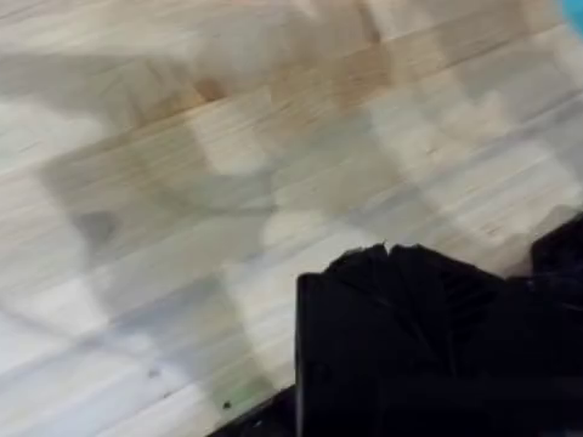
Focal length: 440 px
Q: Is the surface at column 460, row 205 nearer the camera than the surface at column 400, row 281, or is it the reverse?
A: The surface at column 400, row 281.
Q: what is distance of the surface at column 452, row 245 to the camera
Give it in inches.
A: ~20.0 inches.
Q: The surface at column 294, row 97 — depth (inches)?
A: ~15.5 inches.
